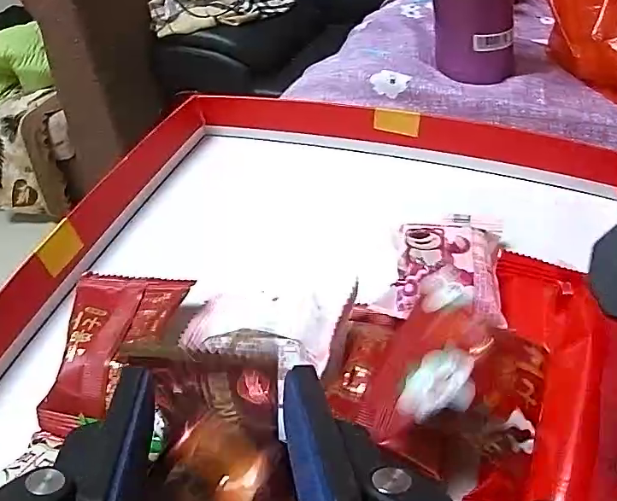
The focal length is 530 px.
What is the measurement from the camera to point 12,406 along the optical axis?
0.18 m

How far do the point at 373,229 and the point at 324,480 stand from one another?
0.17m

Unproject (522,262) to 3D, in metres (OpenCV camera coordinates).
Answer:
(0.088, 0.005, 0.204)

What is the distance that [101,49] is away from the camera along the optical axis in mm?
1134

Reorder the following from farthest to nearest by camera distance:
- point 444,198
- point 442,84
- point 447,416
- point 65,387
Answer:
point 442,84 → point 444,198 → point 65,387 → point 447,416

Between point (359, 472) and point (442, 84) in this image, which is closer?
point (359, 472)

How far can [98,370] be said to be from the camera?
6.75 inches

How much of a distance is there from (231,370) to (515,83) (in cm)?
31.0

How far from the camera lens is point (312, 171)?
28.0 cm

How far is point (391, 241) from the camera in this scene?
0.24 m

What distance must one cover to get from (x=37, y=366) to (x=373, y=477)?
6.79 inches

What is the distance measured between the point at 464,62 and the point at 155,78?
112.7 cm

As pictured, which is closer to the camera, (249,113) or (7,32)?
(249,113)

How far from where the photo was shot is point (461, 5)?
0.33 meters

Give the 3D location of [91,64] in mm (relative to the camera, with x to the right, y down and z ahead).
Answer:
(-504, -449, 1125)

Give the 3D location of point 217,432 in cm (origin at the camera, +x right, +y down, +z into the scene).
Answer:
(-1.9, 4.0, 10.9)

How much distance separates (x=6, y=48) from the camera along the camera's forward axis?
139.2 cm

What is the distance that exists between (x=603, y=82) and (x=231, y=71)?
3.301 ft

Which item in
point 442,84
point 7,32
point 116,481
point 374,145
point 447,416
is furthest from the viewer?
point 7,32

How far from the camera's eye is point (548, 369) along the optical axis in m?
0.14

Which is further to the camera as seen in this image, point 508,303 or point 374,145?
point 374,145

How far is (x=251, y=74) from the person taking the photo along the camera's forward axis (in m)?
1.20

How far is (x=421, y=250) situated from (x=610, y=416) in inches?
3.76
